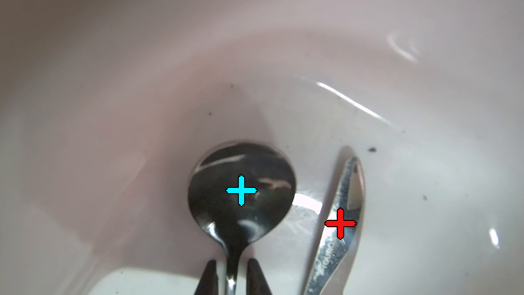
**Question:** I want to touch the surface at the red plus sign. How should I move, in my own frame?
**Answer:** 4.1cm to the right, 1.9cm up, 0.3cm forward.

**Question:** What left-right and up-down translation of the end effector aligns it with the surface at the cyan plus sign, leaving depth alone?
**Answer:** 0.3cm to the right, 3.4cm up.

